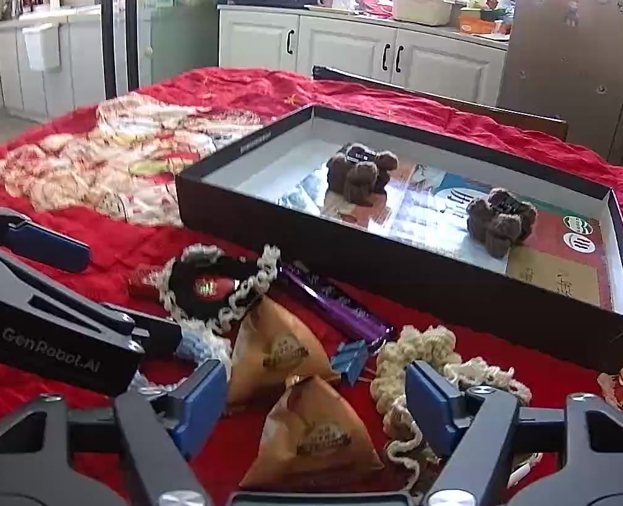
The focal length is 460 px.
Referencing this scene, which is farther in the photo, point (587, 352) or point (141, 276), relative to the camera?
point (141, 276)

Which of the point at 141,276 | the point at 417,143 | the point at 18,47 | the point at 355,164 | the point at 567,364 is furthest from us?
the point at 18,47

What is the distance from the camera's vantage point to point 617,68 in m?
1.060

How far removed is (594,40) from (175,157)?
1263 millimetres

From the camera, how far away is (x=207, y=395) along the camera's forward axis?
0.105 metres

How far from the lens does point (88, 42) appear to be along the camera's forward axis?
220.9 cm

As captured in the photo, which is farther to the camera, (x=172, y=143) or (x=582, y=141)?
(x=582, y=141)

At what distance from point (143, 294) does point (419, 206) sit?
0.227 meters

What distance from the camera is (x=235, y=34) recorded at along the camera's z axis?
2024 millimetres

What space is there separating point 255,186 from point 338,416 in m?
0.259

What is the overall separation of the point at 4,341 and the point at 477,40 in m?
1.811

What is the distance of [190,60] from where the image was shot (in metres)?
2.174

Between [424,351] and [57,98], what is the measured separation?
3111mm

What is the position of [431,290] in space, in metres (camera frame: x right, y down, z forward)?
(0.070, 0.022, 0.260)

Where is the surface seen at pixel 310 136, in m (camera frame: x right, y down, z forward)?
(-0.001, -0.123, 0.478)

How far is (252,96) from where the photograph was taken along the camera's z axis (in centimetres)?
60.9

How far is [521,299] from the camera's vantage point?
0.769 ft

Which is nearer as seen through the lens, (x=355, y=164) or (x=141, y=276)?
(x=141, y=276)

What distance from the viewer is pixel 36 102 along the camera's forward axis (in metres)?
2.718

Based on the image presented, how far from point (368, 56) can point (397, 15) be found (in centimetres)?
22.3

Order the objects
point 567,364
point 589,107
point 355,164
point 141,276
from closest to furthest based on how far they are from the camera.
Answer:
point 567,364, point 141,276, point 355,164, point 589,107

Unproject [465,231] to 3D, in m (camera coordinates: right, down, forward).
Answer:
(0.119, -0.017, 0.342)

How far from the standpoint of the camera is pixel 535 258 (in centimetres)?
31.5
